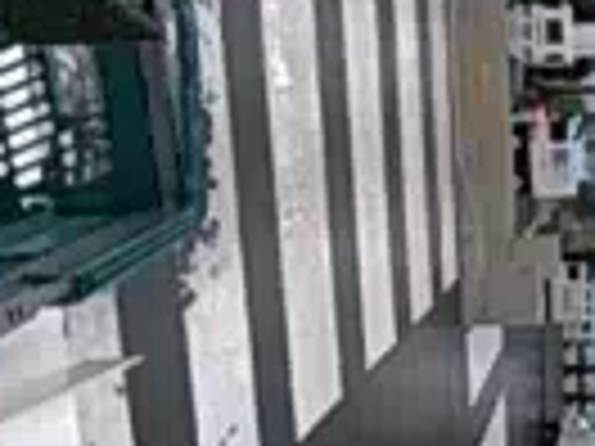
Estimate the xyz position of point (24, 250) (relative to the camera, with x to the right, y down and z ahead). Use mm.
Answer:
(-109, 13, 443)

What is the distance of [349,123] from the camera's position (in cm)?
411.8

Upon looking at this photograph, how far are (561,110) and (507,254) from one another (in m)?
2.96

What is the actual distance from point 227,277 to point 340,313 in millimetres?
1080

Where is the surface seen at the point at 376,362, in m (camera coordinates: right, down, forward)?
(0.356, 0.624, 4.371)

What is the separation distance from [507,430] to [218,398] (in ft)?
20.51

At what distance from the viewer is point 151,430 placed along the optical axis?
2404 mm

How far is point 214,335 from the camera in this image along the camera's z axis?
9.037 feet

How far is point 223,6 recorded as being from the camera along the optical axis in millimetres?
2941

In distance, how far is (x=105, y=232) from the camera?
460mm

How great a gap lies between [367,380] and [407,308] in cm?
87.5

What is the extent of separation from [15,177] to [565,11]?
8.71 metres

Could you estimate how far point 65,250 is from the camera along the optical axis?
0.43 metres

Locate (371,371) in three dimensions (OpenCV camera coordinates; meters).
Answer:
(0.327, 0.646, 4.253)

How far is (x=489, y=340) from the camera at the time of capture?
7516 millimetres

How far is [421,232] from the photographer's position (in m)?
5.39

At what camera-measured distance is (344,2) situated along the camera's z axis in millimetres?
4097
